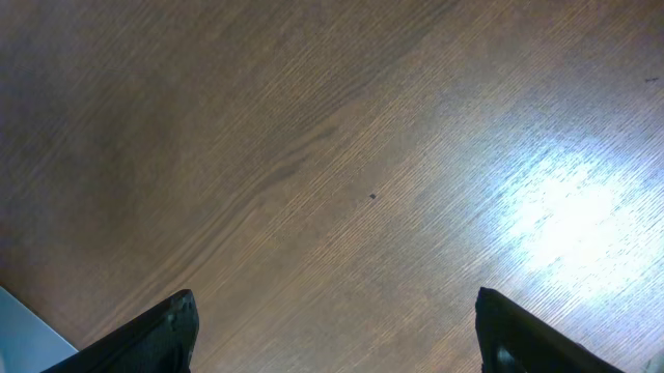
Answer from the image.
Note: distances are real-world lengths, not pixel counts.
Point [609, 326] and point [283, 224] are 330 mm apart.
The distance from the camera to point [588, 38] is 292 mm.
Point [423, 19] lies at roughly 294 mm from the camera.
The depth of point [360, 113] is 305 mm.
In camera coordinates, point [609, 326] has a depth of 323 mm.
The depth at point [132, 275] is 330 mm.
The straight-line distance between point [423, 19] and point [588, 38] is 145 mm.
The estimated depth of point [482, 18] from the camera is 293 mm.
